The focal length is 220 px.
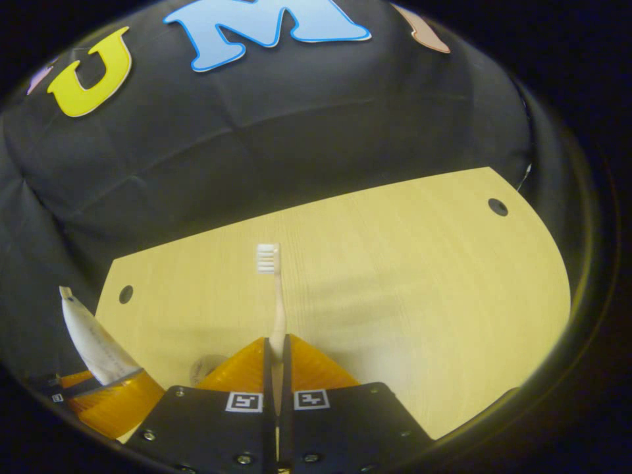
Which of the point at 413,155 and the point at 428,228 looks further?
the point at 413,155

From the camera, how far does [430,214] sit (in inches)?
14.83

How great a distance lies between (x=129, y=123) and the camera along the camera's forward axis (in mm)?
292

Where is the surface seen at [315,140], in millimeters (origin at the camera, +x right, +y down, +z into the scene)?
(10, -242, 440)

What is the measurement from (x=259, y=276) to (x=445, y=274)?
28.9cm

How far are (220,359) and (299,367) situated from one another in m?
0.199

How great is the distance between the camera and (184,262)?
14.25 inches

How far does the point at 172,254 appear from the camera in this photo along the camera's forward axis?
1.254 ft

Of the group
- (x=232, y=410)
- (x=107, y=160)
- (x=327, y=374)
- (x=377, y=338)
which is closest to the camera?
(x=232, y=410)

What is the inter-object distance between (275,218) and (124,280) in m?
0.386

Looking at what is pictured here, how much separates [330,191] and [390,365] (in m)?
0.451

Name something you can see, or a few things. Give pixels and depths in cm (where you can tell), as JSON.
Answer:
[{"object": "wooden desktop", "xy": [412, 276], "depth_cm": 29.3}, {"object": "toothbrush", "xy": [279, 322]}, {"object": "toothpaste", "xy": [93, 342]}, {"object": "coaster", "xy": [205, 368], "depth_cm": 20.9}]

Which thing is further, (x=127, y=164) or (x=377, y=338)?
(x=127, y=164)

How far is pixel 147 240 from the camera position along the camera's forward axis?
21.74 inches

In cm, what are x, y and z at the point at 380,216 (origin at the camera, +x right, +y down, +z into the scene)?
(12.0, -4.4, 39.1)

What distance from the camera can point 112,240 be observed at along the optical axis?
514 millimetres

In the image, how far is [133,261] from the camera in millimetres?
379

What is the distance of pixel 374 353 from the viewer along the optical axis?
0.222 meters
